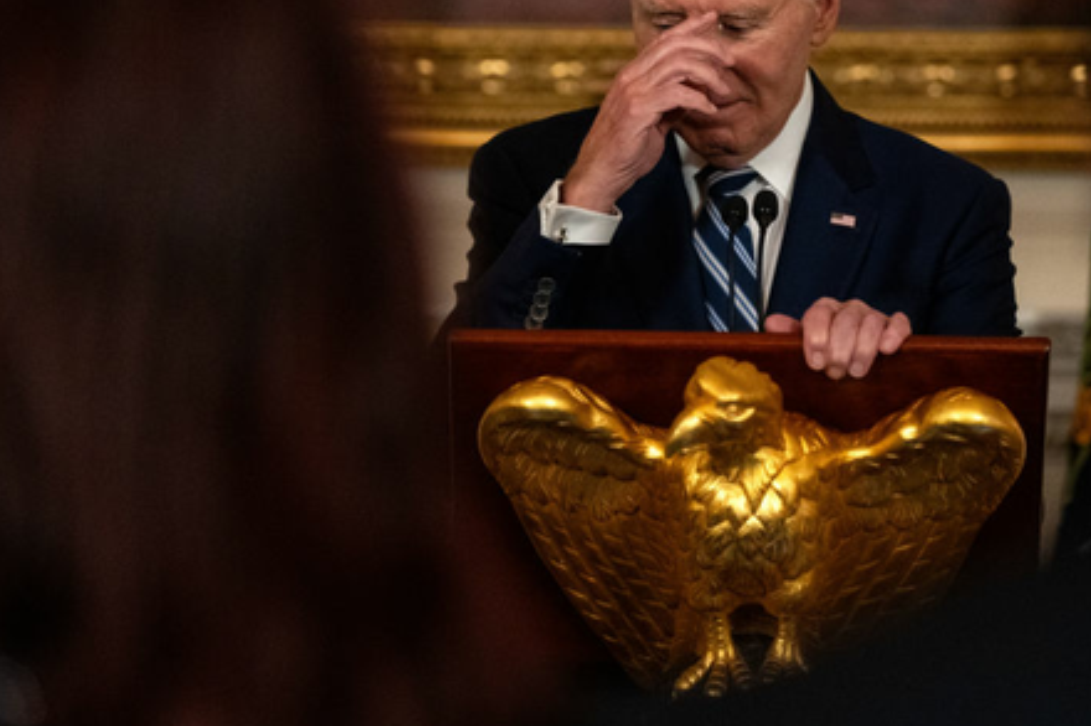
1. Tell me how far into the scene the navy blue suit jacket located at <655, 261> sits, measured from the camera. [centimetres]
327.2 centimetres
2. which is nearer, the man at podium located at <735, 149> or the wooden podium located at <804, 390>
The wooden podium
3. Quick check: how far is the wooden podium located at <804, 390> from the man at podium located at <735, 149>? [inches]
28.2 inches
